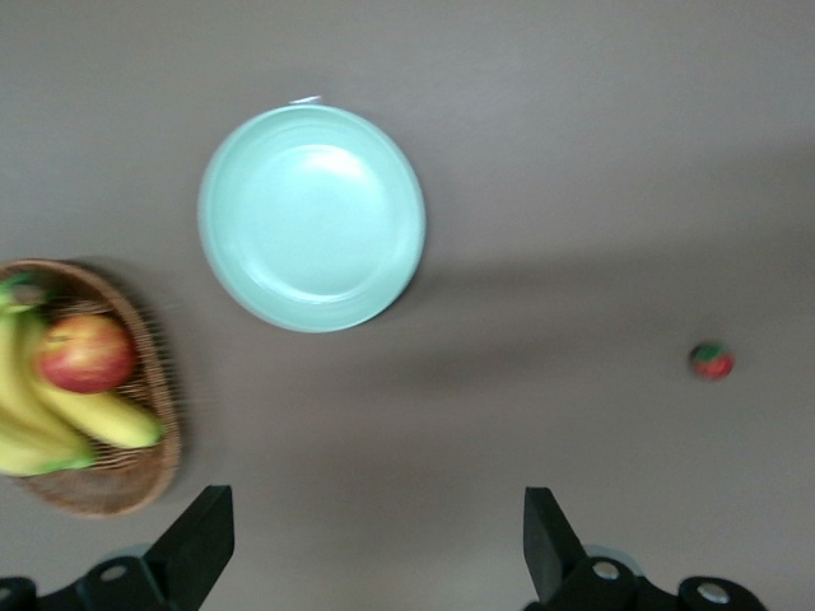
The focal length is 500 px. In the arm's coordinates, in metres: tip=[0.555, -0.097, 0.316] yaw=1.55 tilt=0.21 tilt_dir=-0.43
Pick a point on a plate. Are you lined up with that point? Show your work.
Plate: pixel (312, 218)
Where the gripper would land: (428, 283)
Gap right in the image ≈ -0.105 m
Gap up in the image ≈ 0.063 m
Image right, in the arm's axes = (cos(yaw), sin(yaw)) = (cos(1.55), sin(1.55)) = (0.021, 1.000)
Image up, in the arm's axes = (-sin(yaw), cos(yaw)) = (-1.000, 0.021)
Move = gap right × image right + gap up × image up = -0.105 × (0.021, 1.000) + 0.063 × (-1.000, 0.021) = (-0.065, -0.104) m
Goal = tip + move = (0.555, -0.097) + (-0.065, -0.104) = (0.490, -0.201) m
Distance to move = √((-0.065)² + (-0.104)²) = 0.123 m
Lined up (within 0.02 m)? 0.123 ≥ 0.02, so no
